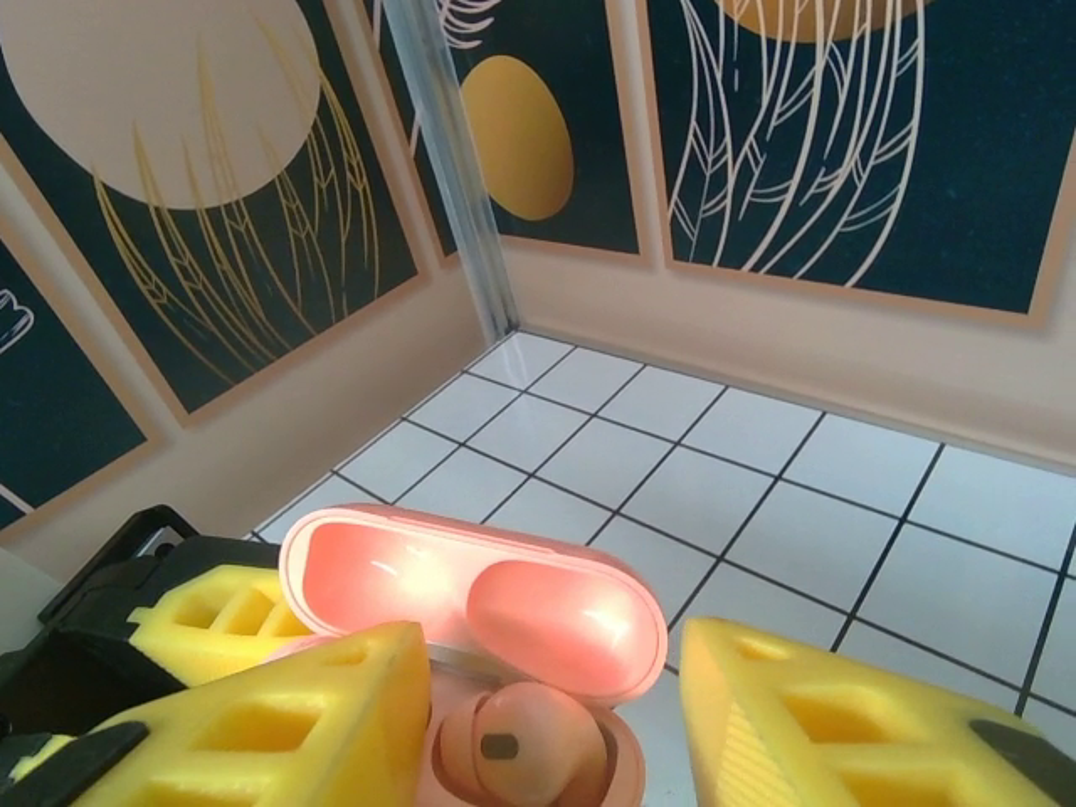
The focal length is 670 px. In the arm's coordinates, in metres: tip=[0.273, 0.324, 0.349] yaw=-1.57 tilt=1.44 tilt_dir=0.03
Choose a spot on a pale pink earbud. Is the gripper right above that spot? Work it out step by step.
Pale pink earbud: pixel (525, 747)
Spot straight below the gripper: (553, 658)
Offset right in the image ≈ -0.004 m
Offset up in the image ≈ -0.013 m
Image right, in the arm's axes = (cos(yaw), sin(yaw)) = (cos(-1.57), sin(-1.57)) = (0.001, -1.000)
Image up, in the arm's axes = (-sin(yaw), cos(yaw)) = (1.000, 0.001)
Move = offset right × image right + offset up × image up = -0.004 × (0.001, -1.000) + (-0.013) × (1.000, 0.001) = (-0.013, 0.004) m
New position = tip + move = (0.273, 0.324) + (-0.013, 0.004) = (0.260, 0.328) m
Distance to move = √((-0.013)² + 0.004²) = 0.014 m
Lined up (within 0.02 m)? 0.014 < 0.02, so yes
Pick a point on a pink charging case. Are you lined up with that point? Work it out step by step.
Pink charging case: pixel (510, 606)
Spot straight below the gripper: (553, 658)
Offset right in the image ≈ -0.005 m
Offset up in the image ≈ 0.007 m
Image right, in the arm's axes = (cos(yaw), sin(yaw)) = (cos(-1.57), sin(-1.57)) = (0.001, -1.000)
Image up, in the arm's axes = (-sin(yaw), cos(yaw)) = (1.000, 0.001)
Move = offset right × image right + offset up × image up = -0.005 × (0.001, -1.000) + 0.007 × (1.000, 0.001) = (0.007, 0.005) m
New position = tip + move = (0.273, 0.324) + (0.007, 0.005) = (0.280, 0.329) m
Distance to move = √(0.007² + 0.005²) = 0.009 m
Lined up (within 0.02 m)? 0.009 < 0.02, so yes
